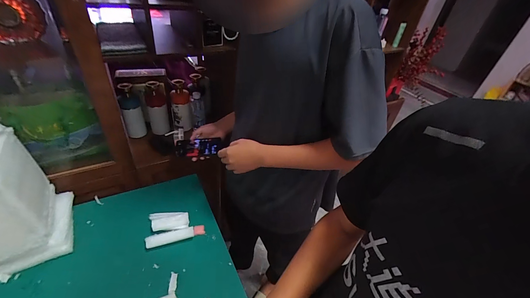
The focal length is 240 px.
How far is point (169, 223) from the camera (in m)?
0.754
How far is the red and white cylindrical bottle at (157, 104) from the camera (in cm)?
95.8
